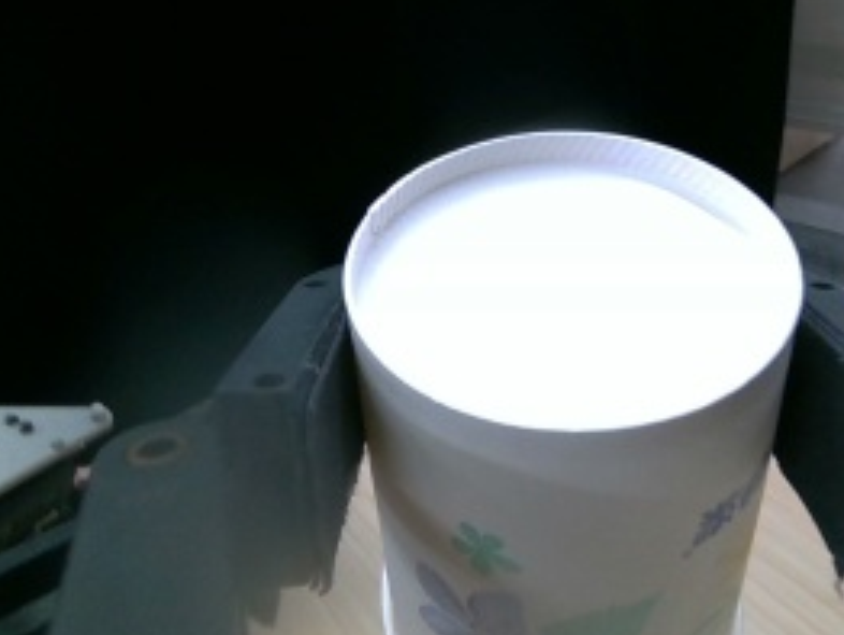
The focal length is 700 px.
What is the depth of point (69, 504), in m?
0.285
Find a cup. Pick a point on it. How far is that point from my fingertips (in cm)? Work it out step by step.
Where the fingertips would meet: at (553, 310), depth ≈ 11.2 cm
Cup: at (565, 417), depth ≈ 6.9 cm
Forward = object depth − fingertip depth = 6.9 − 11.2 = -4.3 cm
Right of the fingertips ≈ -0.2 cm
Down from the fingertips ≈ 0.8 cm
Straight-line distance = √(forward² + right² + down²) = √((-4.3)² + (-0.2)² + 0.8²) = 4.4 cm
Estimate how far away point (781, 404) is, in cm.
8.6
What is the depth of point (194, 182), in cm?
66.9
